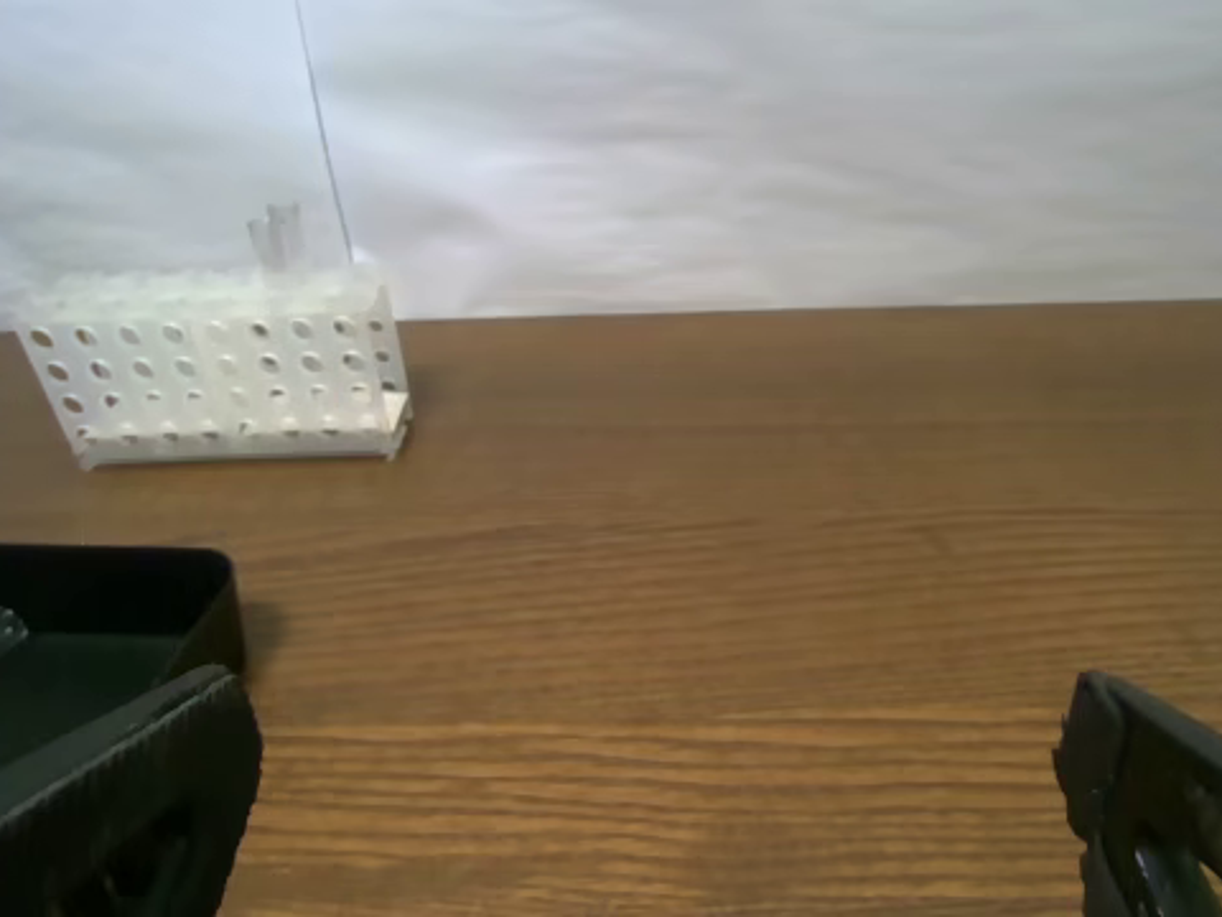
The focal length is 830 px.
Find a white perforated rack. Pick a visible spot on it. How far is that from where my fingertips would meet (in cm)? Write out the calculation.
Where the fingertips would meet: pixel (663, 713), depth ≈ 9.8 cm
White perforated rack: pixel (204, 365), depth ≈ 43.6 cm
Ahead = object depth − fingertip depth = 43.6 − 9.8 = 33.8 cm
Right of the fingertips ≈ -24.0 cm
Down from the fingertips ≈ -8.3 cm
Total distance = √(ahead² + right² + down²) = √(33.8² + (-24.0)² + (-8.3)²) = 42.3 cm
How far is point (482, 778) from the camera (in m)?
0.28
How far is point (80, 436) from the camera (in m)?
0.46
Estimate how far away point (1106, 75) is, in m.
0.53
